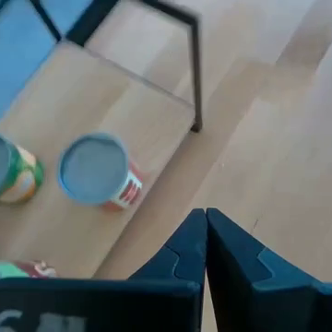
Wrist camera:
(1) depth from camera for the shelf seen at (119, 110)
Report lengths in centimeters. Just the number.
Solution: 33.5
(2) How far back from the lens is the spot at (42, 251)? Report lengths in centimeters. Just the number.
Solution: 30.4
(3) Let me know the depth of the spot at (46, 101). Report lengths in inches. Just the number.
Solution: 13.8
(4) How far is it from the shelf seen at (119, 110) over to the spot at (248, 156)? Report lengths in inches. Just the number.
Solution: 6.2
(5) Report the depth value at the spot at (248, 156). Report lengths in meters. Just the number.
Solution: 0.347
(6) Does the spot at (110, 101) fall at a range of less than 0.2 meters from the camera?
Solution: no
